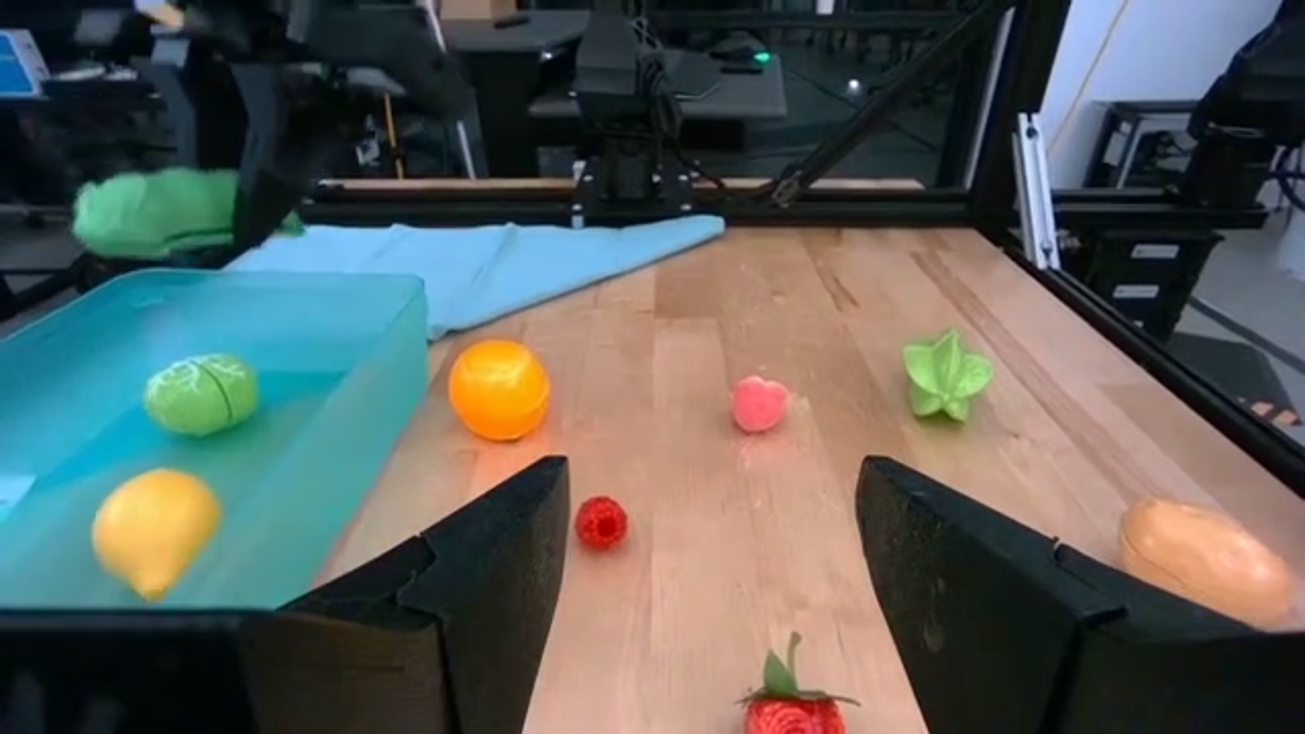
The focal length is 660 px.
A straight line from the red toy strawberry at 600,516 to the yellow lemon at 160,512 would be 17.7 cm long.
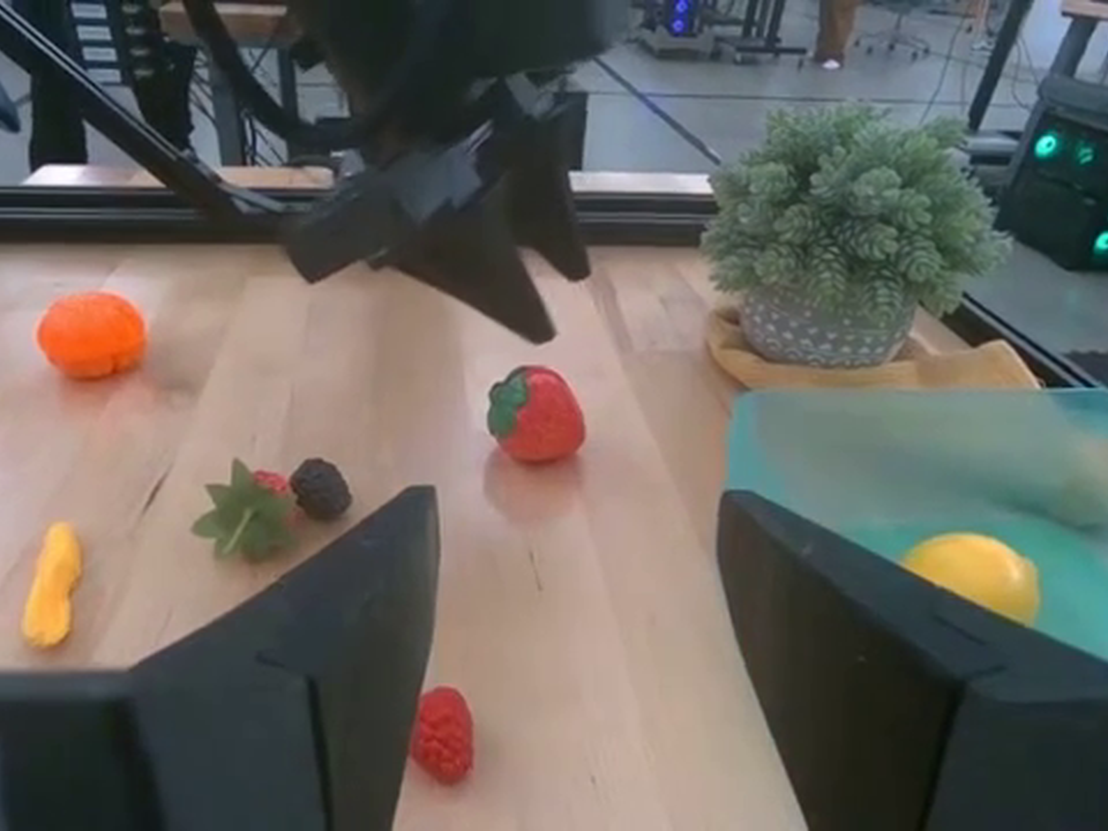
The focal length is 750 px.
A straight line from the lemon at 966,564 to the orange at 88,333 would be 41.7 cm long.
